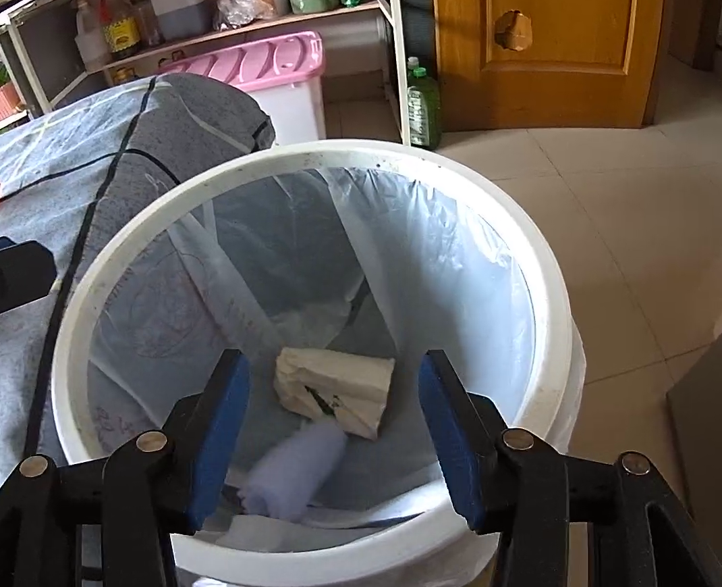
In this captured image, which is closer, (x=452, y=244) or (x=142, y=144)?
(x=452, y=244)

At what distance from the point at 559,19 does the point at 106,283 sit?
1.26m

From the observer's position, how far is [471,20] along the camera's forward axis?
92.4 cm

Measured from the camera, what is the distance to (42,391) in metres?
0.16

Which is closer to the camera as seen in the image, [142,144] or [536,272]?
[536,272]

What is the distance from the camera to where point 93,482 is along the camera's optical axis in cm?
6.6

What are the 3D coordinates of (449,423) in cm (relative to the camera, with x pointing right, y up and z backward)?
(2.1, -3.0, -9.2)

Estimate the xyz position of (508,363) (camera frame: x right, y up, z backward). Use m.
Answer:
(0.068, -0.033, -0.181)

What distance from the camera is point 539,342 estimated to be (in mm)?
151

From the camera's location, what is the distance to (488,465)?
0.247 feet

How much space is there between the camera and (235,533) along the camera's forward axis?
0.14 meters

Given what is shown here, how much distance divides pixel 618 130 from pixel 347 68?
0.98 metres

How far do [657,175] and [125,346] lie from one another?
1.38 meters

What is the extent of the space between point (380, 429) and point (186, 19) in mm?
1256

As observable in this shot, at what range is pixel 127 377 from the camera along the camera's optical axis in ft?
0.65

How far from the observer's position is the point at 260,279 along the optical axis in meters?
0.30

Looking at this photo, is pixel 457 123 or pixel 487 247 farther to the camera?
pixel 457 123

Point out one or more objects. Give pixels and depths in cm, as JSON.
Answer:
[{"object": "bin", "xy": [550, 277], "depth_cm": 16.6}, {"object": "carton", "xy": [334, 390], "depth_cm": 28.7}]
